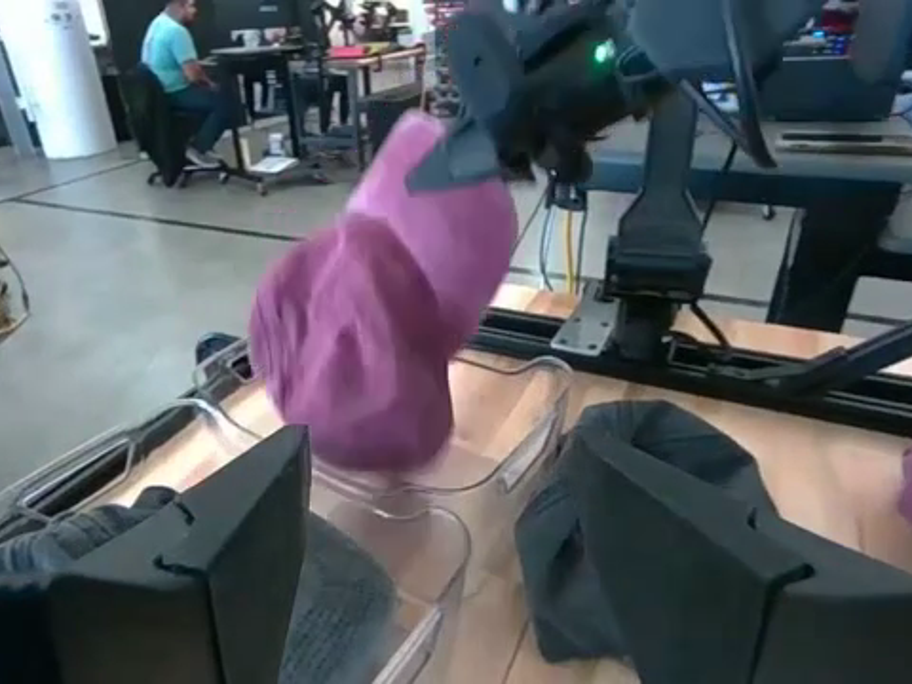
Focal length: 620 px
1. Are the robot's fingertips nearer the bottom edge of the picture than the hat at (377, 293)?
Yes
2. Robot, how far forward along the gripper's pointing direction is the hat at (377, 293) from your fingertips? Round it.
About 28 cm
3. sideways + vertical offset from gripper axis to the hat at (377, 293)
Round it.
2 cm left / 4 cm down
